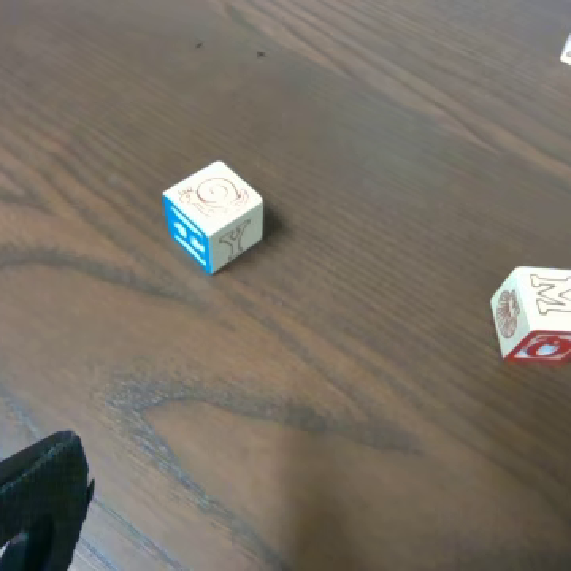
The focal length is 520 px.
| the red-and-white block located at (546, 325) distance from fingertips | 14 centimetres |
| the pale cube located at (211, 203) L/R of the gripper | left |
| remaining fingertip advance to the pale cube located at (211, 203) | 13 centimetres |
